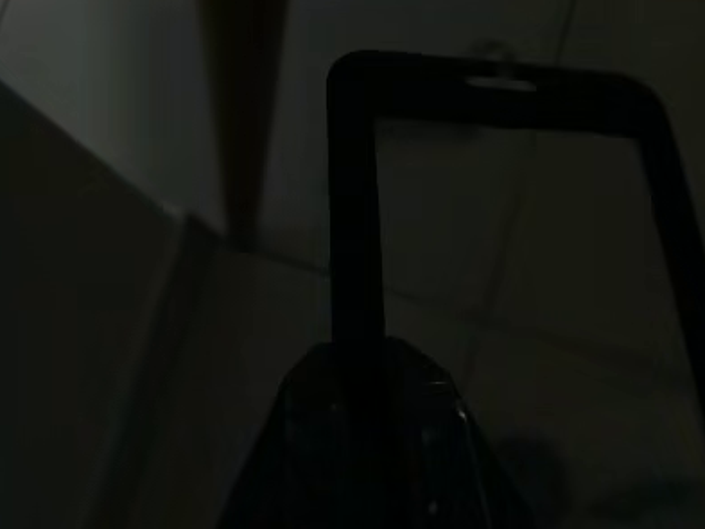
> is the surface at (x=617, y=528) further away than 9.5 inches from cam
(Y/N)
N
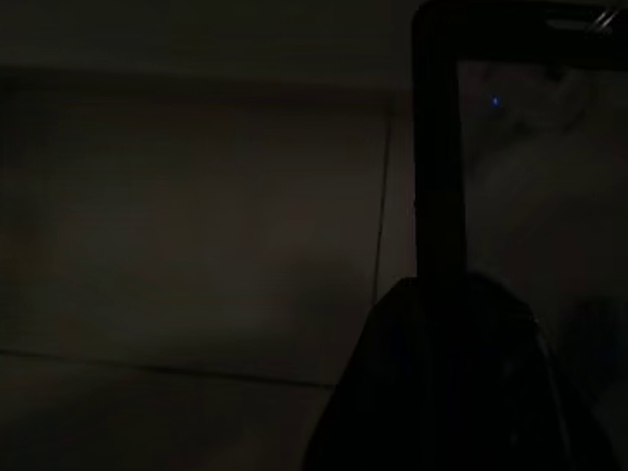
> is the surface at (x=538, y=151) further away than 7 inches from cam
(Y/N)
N
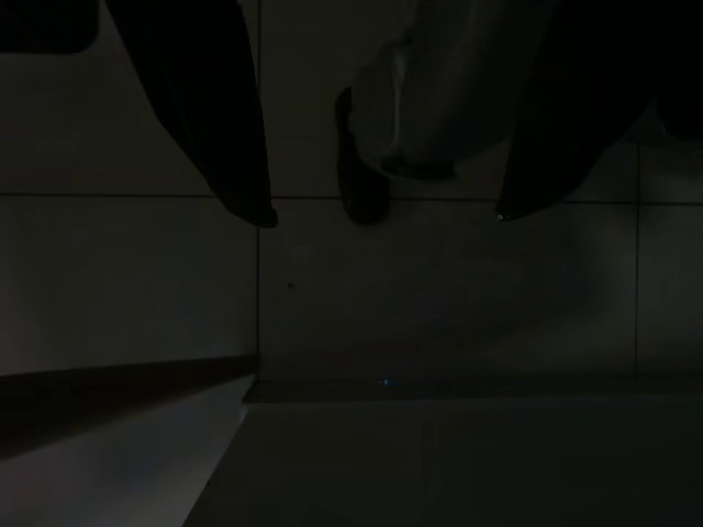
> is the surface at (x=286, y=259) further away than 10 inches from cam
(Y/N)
Y
